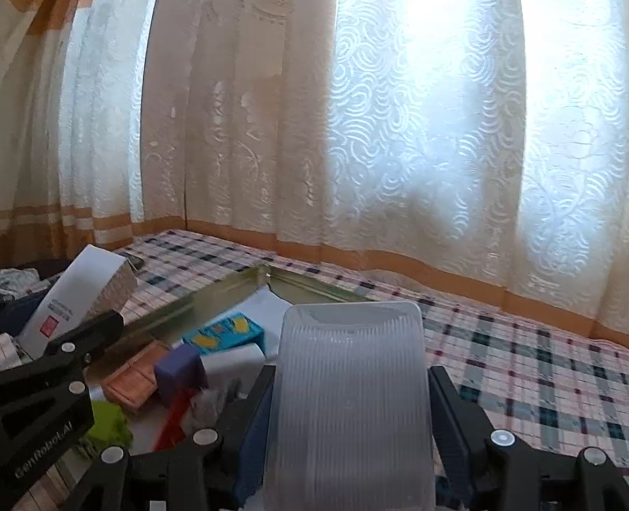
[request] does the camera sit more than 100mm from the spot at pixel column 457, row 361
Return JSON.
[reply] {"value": true}
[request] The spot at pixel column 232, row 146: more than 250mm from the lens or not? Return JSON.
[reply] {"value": true}
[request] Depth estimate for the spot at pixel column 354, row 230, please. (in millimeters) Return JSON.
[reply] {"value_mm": 481}
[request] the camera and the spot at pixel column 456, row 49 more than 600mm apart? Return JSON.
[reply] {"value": false}
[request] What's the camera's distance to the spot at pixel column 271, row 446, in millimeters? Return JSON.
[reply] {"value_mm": 91}
